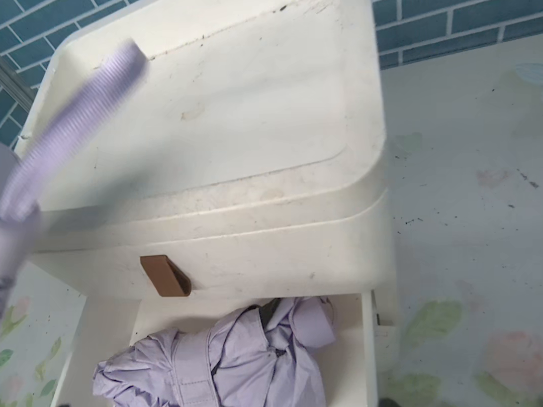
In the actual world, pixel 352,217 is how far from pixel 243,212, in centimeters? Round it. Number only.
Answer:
5
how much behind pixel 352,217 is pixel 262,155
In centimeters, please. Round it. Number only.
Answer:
3
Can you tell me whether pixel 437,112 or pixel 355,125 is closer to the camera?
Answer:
pixel 355,125
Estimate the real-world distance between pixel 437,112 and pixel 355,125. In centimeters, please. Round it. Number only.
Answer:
39
